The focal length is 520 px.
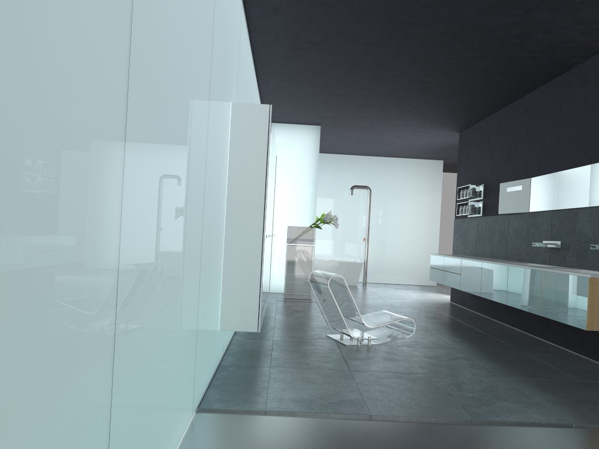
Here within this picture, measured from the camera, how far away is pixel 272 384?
4540 mm

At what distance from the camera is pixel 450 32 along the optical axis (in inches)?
239

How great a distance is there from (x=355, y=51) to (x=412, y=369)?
4.13 meters

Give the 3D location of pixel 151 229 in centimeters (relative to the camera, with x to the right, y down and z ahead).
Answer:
(-65, -3, 226)

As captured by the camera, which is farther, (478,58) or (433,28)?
(478,58)

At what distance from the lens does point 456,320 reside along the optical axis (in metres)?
8.88

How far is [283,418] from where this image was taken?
3778 mm

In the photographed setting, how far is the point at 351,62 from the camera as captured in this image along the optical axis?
7286 mm

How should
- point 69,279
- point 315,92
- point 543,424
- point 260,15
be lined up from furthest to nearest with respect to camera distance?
point 315,92 → point 260,15 → point 543,424 → point 69,279

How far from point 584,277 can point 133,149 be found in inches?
192

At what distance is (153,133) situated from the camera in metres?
2.21

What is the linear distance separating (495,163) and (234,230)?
20.6 feet

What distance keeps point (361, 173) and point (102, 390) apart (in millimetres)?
14104

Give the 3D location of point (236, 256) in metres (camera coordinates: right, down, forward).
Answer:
(-0.61, 0.20, 5.03)

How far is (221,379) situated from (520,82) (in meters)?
6.22

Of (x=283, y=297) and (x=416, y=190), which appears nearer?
(x=283, y=297)

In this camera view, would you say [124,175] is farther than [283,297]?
No

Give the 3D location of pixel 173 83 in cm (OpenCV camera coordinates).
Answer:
(-61, -74, 253)

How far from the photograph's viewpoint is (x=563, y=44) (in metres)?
6.23

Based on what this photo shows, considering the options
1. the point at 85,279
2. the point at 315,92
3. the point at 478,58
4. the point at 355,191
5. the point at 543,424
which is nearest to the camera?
the point at 85,279

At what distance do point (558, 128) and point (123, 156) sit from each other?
709cm

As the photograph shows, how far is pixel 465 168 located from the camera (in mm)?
11114

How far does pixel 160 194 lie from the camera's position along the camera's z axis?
7.84 ft
